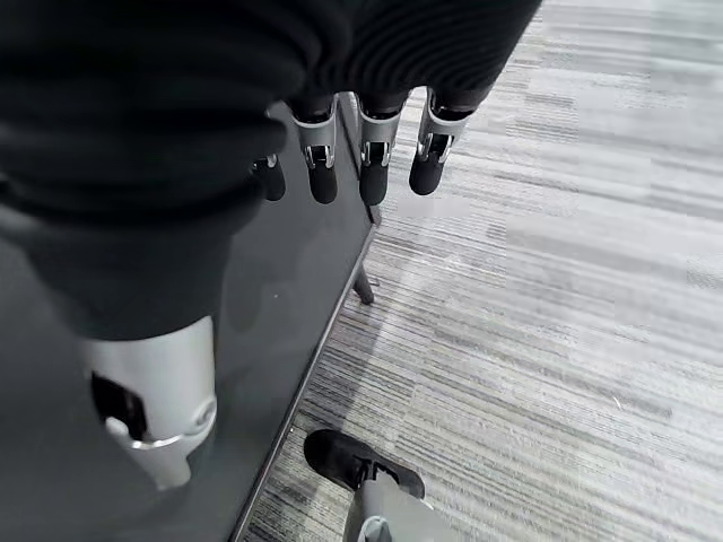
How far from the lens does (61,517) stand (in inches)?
6.69

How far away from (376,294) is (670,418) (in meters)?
0.463

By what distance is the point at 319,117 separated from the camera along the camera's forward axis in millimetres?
120

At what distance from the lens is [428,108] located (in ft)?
0.371

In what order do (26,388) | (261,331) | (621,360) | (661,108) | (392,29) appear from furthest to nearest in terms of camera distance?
(661,108)
(621,360)
(261,331)
(26,388)
(392,29)

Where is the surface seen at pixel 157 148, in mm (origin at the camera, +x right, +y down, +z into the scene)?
(-27, -20, 51)

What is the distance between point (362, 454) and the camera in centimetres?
53.7

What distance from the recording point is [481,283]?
24.52 inches

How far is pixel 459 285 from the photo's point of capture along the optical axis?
632mm

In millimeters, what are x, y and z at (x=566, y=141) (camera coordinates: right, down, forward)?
(425, -281, 682)

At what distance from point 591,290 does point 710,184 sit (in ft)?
0.908

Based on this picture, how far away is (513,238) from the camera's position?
2.101 ft

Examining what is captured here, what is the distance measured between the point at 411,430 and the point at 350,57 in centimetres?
57.6

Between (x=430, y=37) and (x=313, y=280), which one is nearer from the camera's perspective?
(x=430, y=37)

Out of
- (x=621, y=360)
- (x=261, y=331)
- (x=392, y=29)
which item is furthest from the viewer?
(x=621, y=360)

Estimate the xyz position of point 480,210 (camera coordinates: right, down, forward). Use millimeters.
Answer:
(258, -147, 676)

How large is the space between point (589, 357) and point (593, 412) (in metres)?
0.081

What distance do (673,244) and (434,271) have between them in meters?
0.375

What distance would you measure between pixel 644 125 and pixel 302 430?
83.1 cm

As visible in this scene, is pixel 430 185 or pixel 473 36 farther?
pixel 430 185

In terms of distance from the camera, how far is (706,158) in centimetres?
60.0

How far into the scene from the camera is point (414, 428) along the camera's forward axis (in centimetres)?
56.4
